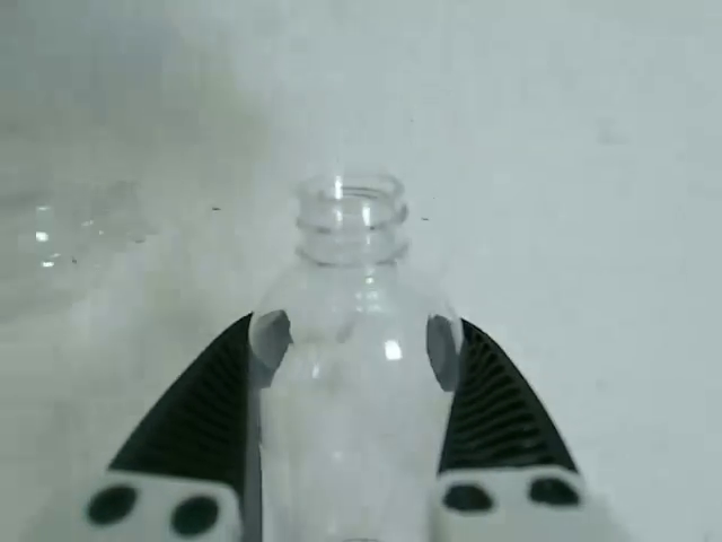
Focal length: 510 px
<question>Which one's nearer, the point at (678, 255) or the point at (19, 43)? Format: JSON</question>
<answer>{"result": "point at (19, 43)"}</answer>
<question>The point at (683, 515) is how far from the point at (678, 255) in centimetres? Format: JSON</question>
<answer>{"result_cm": 14.6}</answer>
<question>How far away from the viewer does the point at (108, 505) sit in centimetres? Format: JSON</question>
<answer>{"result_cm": 7.4}</answer>
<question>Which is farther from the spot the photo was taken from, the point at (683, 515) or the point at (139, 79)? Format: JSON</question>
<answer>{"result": "point at (683, 515)"}</answer>
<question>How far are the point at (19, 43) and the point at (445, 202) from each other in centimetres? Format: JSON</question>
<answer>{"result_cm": 15.7}</answer>
